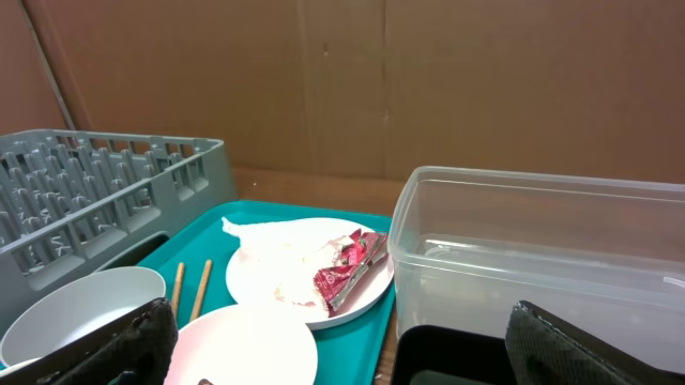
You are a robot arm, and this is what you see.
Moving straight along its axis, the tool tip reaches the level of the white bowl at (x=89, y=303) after 7.4 inches.
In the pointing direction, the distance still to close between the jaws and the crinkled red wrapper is 7.8 inches.
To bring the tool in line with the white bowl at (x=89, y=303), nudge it left.
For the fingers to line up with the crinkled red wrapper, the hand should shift 0.3 inches to the left.
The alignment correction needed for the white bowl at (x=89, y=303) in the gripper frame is 9.7 inches to the left and 6.7 inches down.
